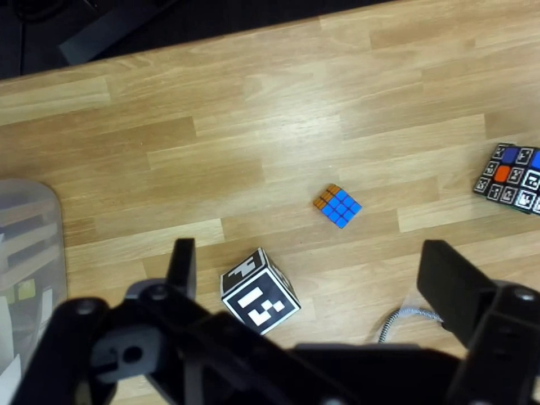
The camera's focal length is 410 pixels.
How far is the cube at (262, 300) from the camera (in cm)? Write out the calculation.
Physical size ≈ 7.2 cm
Opposite edges: (236, 265), (279, 323)
Size in the image = √((279 - 236)² + (323 - 265)²) = 72 px
Depth = focal length · physical size / size in the image = 410 · 7.2 / 72 = 41.0 cm
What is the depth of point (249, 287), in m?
0.383
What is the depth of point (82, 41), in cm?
103.7
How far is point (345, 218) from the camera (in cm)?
40.9
